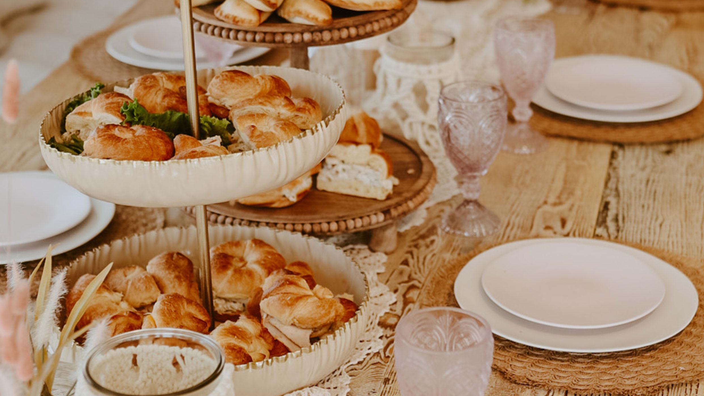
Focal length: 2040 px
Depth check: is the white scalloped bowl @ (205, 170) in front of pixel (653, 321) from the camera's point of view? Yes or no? Yes.
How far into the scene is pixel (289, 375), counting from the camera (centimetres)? 183.1 cm from the camera.
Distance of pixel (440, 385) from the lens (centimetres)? 165.8 cm from the camera.
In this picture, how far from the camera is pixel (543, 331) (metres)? About 1.989 m.
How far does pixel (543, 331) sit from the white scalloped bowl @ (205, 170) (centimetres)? Around 44.4 cm.
